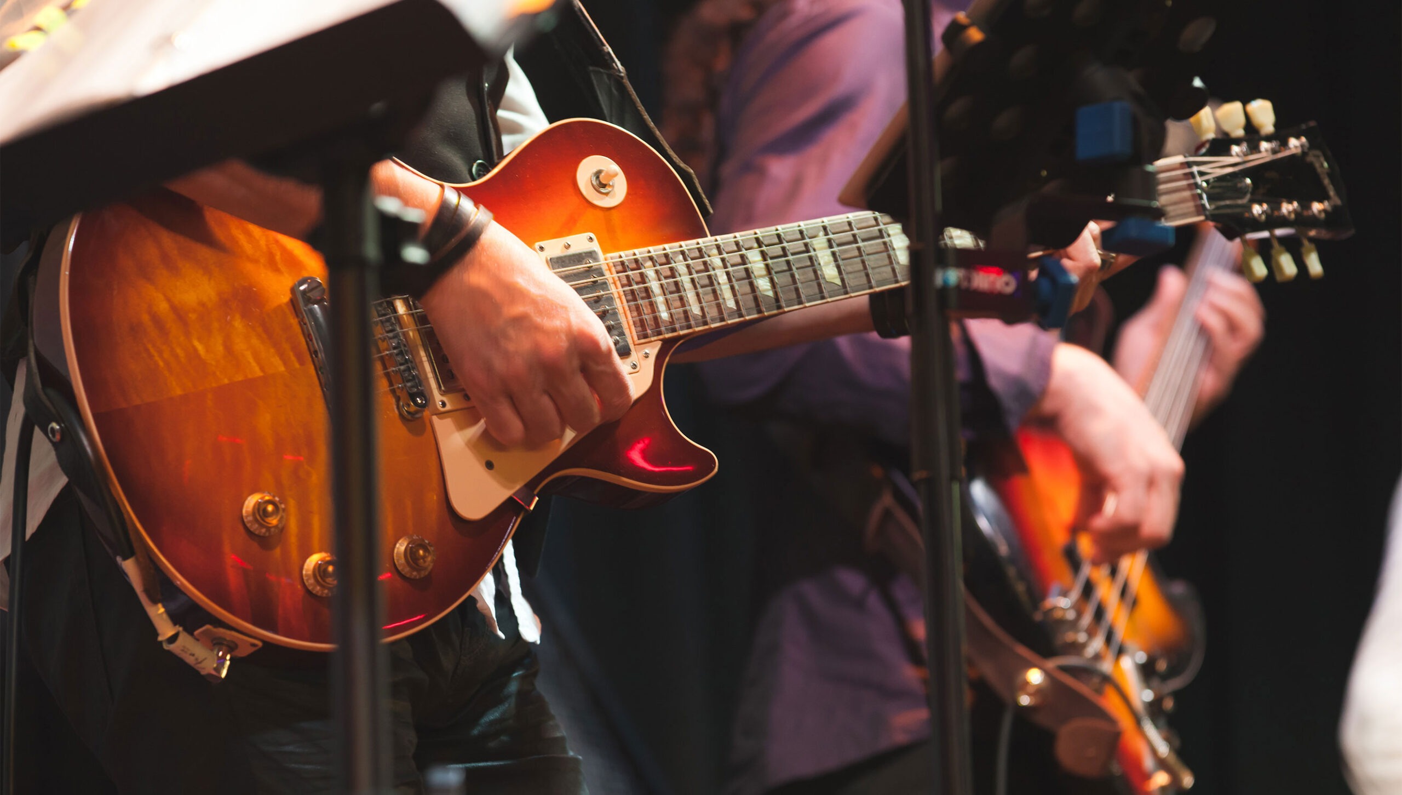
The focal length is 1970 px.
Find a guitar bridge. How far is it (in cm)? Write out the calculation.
Position in the image: (400, 355)
Edge pixels: (390, 299), (411, 418)
Size in the image = sqrt((411 - 390)^2 + (418 - 299)^2) = 121 px
Real size ≈ 8.7 cm
Distance from the camera = focal length * real size / size in the image = 1970 * 8.7 / 121 = 141.6 cm
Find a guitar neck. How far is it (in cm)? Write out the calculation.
Position in the image: (782, 267)
Edge pixels: (622, 296), (1187, 195)
Size in the image = sqrt((1187 - 622)^2 + (296 - 195)^2) = 574 px
Real size ≈ 46.3 cm
Distance from the camera = focal length * real size / size in the image = 1970 * 46.3 / 574 = 158.9 cm
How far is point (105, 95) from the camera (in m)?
1.009
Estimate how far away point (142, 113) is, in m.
1.010
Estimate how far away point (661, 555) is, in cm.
223.4
